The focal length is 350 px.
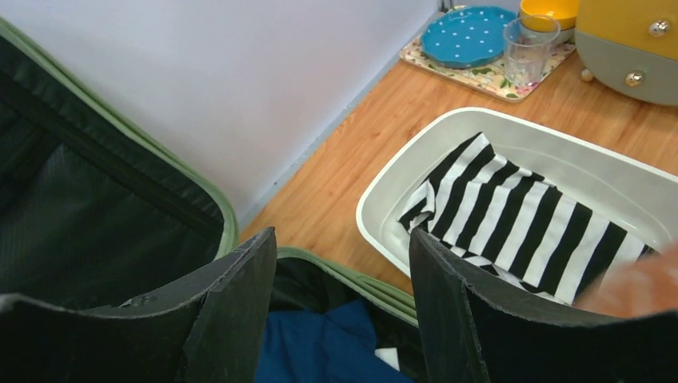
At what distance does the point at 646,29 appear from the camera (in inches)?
17.92

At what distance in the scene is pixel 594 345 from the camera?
4.5cm

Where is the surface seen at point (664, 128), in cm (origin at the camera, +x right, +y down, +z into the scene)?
(47.0, -9.7, 50.4)

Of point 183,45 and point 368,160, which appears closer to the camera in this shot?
point 183,45

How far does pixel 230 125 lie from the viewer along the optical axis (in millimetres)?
570

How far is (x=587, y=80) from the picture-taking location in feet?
1.940

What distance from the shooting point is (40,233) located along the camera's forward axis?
321 millimetres

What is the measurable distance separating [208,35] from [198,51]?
0.088 feet

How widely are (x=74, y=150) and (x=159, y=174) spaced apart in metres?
0.079

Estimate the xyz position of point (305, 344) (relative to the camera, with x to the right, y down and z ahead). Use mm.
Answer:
(-47, 173, 398)

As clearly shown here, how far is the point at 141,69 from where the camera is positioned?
444 mm

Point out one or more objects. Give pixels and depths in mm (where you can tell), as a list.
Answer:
- yellow-and-grey box (632, 41): 478 mm
- blue garment (320, 344): 400 mm
- blue dotted plate (468, 36): 729 mm
- clear glass (528, 52)

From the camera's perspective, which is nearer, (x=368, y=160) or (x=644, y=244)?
(x=644, y=244)

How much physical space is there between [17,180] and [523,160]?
23.32 inches

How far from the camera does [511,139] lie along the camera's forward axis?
1.658 ft

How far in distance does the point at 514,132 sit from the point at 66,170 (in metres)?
0.540

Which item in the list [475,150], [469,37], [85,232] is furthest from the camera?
[469,37]

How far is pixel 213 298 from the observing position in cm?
7.7
